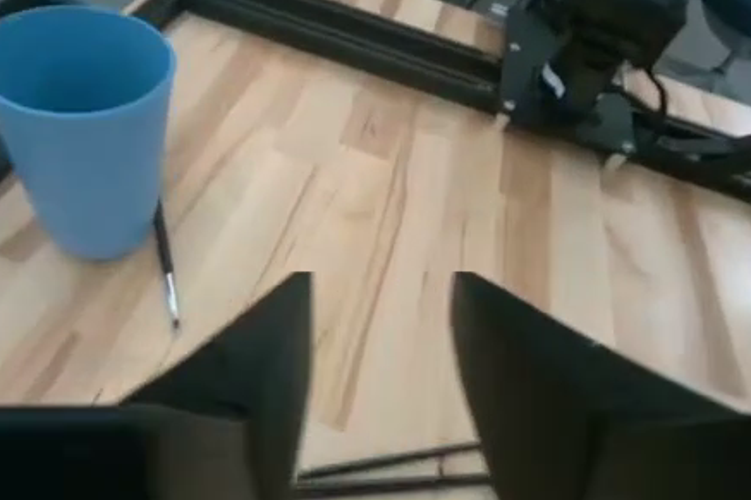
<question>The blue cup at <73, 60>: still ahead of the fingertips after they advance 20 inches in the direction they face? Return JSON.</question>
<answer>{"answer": false}</answer>
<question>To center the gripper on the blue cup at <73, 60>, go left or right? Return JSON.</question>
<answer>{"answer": "left"}</answer>
